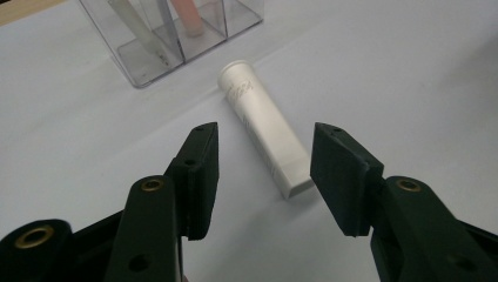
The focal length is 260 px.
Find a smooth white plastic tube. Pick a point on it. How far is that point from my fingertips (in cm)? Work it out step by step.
Where the fingertips would meet: at (270, 158), depth: about 11.4 cm
Smooth white plastic tube: at (278, 146), depth: about 14.1 cm
Forward = object depth - fingertip depth = 14.1 - 11.4 = 2.7 cm
Right of the fingertips: about 0.7 cm
Down from the fingertips: about -0.5 cm
Straight-line distance = sqrt(forward^2 + right^2 + down^2) = sqrt(2.7^2 + 0.7^2 + (-0.5)^2) = 2.8 cm
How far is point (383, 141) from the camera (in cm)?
15.9
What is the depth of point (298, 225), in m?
0.137
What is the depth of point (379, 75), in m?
0.187
